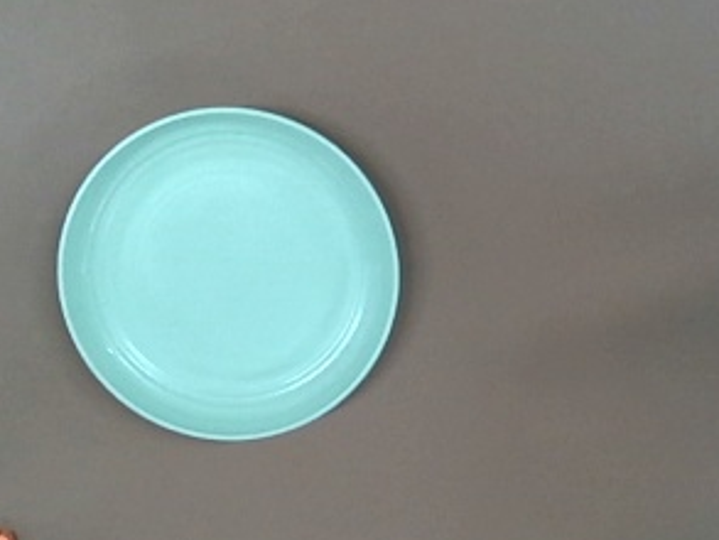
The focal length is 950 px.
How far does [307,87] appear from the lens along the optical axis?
1.836ft

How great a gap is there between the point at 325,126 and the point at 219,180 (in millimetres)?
70

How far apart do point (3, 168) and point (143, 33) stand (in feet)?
0.381

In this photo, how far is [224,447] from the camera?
0.601m

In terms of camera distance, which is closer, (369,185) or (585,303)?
(369,185)

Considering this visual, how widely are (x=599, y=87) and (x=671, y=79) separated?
0.139 feet

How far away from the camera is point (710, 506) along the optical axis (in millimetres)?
616

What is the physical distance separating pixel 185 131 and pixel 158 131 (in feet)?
0.050

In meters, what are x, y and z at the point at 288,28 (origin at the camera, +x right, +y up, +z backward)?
(-0.041, 0.139, -0.553)

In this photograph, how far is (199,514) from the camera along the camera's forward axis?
0.610 meters

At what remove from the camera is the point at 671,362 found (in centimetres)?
59.7

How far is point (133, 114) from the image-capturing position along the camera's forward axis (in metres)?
0.560

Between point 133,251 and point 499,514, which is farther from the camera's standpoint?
point 499,514

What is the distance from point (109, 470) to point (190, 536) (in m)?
0.068

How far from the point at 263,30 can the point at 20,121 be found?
0.501ft

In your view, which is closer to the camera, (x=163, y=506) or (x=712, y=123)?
(x=712, y=123)

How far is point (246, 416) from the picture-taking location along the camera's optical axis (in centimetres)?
58.2

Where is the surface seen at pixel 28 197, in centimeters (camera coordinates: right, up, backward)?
(-19.8, 4.3, -56.8)

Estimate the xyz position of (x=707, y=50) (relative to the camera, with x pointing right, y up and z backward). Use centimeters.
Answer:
(20.4, 12.9, -56.1)

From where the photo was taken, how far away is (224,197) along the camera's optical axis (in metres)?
0.564

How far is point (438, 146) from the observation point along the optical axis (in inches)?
22.37
